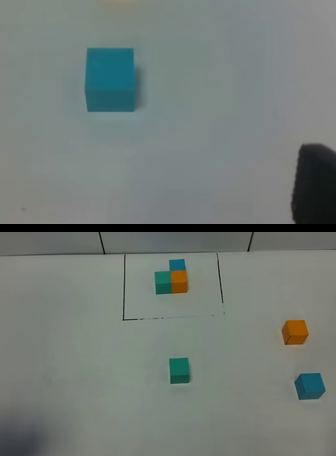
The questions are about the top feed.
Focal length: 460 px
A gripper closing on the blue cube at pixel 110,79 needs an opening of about 4 cm.
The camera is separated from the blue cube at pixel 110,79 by 38 cm.
